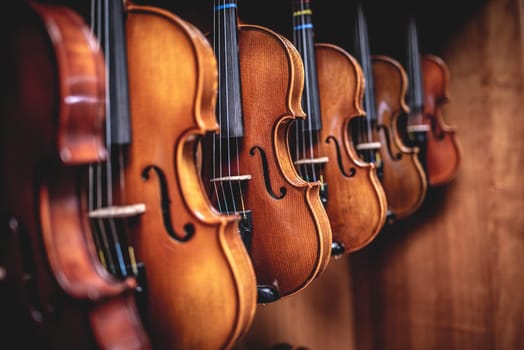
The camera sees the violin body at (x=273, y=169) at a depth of 105 centimeters.
